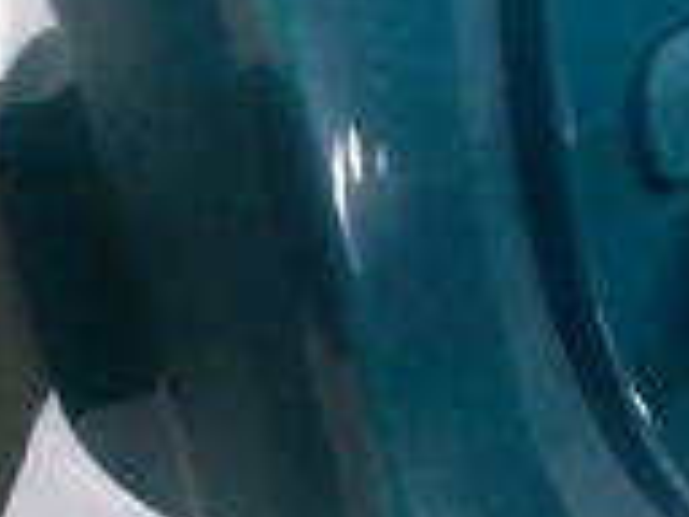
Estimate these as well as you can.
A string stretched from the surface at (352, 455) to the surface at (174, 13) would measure 3 cm.
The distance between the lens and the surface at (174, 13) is 7 cm.
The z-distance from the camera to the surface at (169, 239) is 8 cm.
